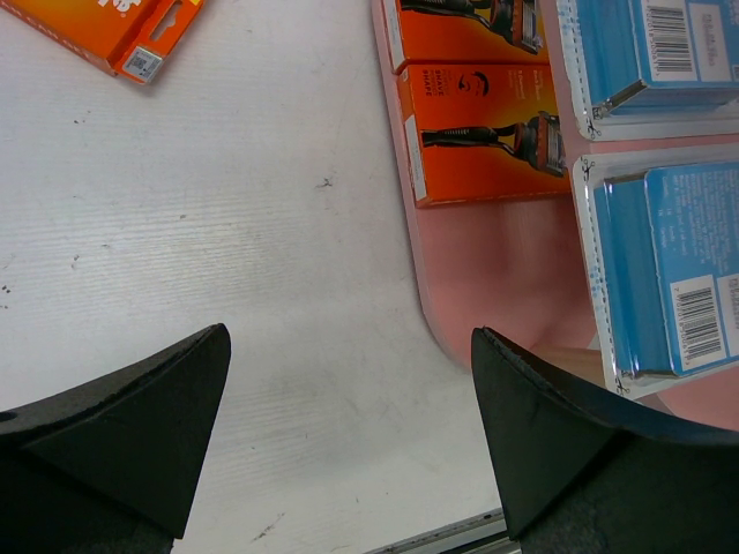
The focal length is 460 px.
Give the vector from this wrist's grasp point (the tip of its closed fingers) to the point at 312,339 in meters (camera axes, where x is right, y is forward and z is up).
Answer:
(-0.036, 0.193, -0.026)

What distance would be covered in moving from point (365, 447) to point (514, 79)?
0.308 m

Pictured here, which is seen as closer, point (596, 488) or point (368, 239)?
point (596, 488)

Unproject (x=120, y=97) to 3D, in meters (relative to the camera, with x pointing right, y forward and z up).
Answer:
(-0.167, 0.305, 0.125)

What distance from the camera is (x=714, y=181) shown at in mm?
177

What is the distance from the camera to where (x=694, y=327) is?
0.171 metres

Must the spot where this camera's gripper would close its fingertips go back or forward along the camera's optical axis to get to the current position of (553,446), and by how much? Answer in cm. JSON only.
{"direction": "back", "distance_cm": 6.4}

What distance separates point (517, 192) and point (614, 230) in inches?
6.78

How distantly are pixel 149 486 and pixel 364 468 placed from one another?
279mm

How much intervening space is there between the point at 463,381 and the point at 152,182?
284 mm

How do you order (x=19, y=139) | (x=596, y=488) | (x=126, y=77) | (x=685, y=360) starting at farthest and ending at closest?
(x=126, y=77) > (x=19, y=139) > (x=685, y=360) > (x=596, y=488)

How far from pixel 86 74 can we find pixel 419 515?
40.6 centimetres

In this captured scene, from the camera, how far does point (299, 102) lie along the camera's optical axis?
0.346 metres

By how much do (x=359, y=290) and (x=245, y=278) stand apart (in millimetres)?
87

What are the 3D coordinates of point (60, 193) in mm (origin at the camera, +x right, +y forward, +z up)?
(-199, 291, 58)

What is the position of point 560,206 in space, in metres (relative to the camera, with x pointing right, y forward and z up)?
(0.167, 0.391, 0.066)

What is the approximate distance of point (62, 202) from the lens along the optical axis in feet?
0.956

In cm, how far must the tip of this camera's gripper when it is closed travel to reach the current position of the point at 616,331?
11.0

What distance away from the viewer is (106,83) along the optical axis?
0.991ft

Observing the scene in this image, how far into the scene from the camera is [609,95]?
18.1 cm

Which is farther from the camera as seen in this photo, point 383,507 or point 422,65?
point 383,507

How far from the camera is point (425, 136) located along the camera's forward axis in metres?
0.321

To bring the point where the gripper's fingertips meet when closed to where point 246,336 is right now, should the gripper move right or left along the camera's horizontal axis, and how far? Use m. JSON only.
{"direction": "left", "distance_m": 0.082}

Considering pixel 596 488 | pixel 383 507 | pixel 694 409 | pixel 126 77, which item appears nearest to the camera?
pixel 596 488

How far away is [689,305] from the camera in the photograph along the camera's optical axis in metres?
0.171

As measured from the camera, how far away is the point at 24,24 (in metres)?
0.288

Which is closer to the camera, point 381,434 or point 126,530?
point 126,530
